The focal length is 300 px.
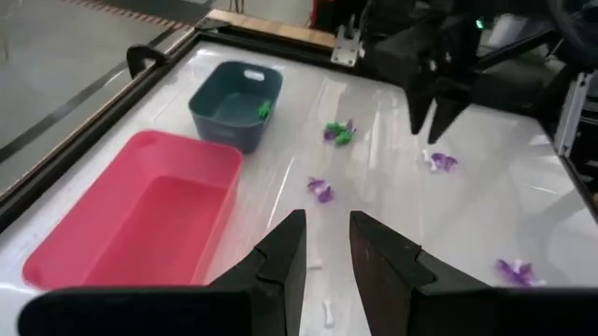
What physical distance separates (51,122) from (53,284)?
1740 millimetres

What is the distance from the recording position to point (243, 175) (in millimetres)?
405

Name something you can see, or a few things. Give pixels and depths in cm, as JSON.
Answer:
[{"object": "teal bin", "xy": [230, 104], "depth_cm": 49.6}]

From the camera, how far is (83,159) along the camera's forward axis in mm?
386

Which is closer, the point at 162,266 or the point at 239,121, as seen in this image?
the point at 162,266

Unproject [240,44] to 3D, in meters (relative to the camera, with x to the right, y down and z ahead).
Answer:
(-0.127, -0.264, 0.629)

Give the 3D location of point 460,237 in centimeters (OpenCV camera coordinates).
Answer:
(20.2, 8.5, 38.4)

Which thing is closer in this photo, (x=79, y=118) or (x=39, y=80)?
(x=79, y=118)

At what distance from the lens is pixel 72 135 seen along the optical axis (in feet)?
1.28

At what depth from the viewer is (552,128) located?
1.900ft

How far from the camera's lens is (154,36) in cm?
227.0

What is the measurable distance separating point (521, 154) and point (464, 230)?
9.41 inches

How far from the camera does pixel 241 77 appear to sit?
497 mm

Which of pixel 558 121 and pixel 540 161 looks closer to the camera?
pixel 540 161

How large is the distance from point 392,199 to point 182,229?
269 millimetres

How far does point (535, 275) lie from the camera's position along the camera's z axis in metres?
0.36

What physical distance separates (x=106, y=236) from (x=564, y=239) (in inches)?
22.36

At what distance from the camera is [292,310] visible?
6.2 cm
